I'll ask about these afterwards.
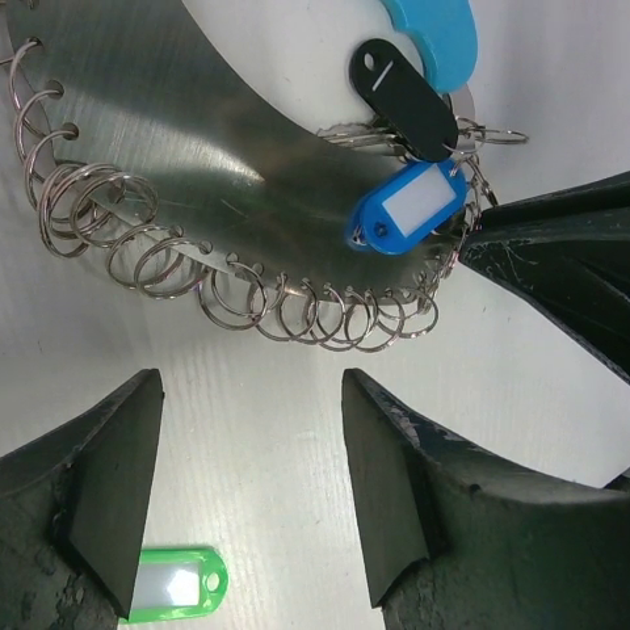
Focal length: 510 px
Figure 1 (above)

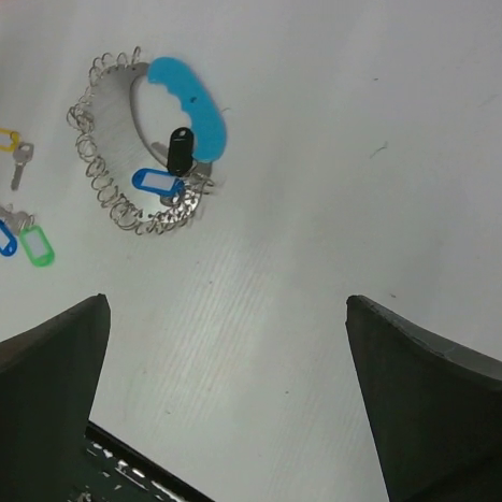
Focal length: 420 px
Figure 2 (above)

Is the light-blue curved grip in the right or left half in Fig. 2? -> left
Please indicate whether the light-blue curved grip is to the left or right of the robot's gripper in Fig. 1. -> right
